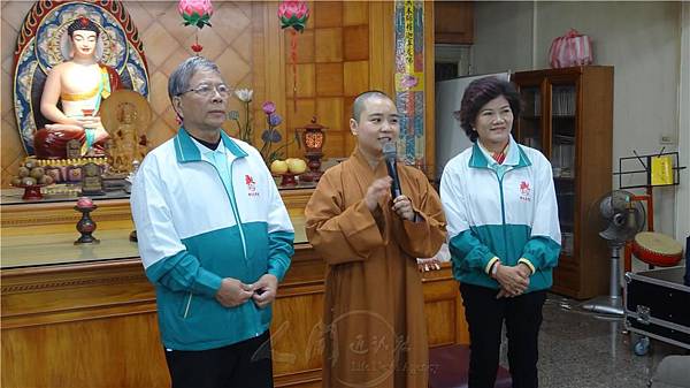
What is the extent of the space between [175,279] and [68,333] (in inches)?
33.7

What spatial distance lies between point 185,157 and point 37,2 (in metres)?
3.76

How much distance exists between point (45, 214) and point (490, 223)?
2.44 meters

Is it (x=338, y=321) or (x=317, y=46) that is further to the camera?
(x=317, y=46)

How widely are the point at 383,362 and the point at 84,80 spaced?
3.75 meters

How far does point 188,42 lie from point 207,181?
12.8 ft

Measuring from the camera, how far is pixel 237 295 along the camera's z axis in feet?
6.29

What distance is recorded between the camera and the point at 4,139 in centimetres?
503

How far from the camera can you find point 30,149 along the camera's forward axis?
16.4ft

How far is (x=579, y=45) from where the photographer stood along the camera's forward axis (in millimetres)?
5602

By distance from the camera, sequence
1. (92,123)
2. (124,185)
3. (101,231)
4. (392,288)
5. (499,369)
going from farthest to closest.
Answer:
(92,123)
(124,185)
(101,231)
(499,369)
(392,288)

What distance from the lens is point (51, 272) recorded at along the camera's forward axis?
2418 millimetres

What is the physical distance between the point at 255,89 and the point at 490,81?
3.58 metres

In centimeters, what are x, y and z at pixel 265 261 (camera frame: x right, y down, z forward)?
(-23, 20, 205)

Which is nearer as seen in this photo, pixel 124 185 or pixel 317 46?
pixel 124 185

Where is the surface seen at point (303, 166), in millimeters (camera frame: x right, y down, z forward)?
(-278, -182, 4641)

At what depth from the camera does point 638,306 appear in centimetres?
410

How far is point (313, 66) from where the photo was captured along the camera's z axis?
5781 millimetres

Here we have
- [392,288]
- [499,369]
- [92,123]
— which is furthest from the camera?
[92,123]

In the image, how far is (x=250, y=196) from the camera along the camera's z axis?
202 cm

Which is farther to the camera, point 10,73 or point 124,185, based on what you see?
point 10,73

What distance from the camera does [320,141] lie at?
4801mm

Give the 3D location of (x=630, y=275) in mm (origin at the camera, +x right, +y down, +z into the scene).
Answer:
(1683, 481, 4133)
